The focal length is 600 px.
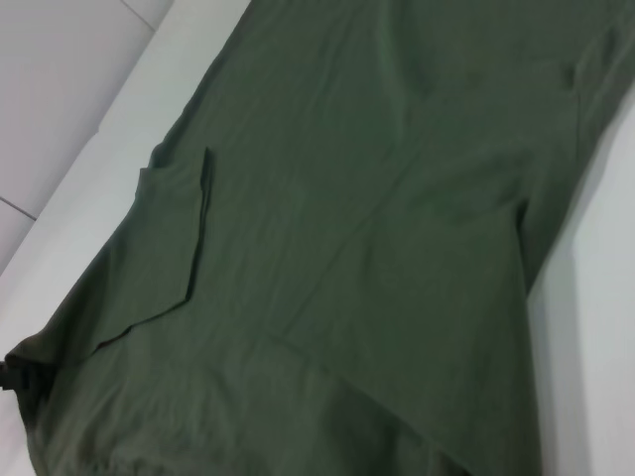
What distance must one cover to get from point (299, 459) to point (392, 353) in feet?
0.218

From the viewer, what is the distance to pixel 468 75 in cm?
35.1

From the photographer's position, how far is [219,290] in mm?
418

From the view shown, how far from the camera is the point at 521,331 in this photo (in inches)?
9.93

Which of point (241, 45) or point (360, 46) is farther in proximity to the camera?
point (241, 45)

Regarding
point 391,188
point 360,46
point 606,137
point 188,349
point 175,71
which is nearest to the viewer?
point 606,137

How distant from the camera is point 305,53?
1.765 ft

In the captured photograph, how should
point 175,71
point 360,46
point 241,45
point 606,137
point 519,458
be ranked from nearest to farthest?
1. point 519,458
2. point 606,137
3. point 360,46
4. point 241,45
5. point 175,71

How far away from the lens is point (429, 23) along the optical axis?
1.368 ft

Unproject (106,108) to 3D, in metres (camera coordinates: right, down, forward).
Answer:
(-0.359, -0.220, 1.005)

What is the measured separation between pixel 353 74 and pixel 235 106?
171mm

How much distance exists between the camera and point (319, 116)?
1.484ft

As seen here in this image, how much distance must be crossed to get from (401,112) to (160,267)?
24.1 cm

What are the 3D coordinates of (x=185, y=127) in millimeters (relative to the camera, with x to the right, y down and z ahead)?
(-148, -122, 647)

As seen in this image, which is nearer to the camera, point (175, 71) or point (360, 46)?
point (360, 46)

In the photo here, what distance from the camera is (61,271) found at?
27.17 inches

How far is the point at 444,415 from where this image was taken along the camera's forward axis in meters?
0.249

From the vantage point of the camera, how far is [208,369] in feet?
1.227

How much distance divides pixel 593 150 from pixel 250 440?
218 mm

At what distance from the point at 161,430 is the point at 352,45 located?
0.318 metres

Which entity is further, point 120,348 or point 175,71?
point 175,71

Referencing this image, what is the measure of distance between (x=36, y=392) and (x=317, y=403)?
1.111 feet

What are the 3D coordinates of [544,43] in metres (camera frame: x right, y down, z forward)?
(0.117, -0.105, 0.321)
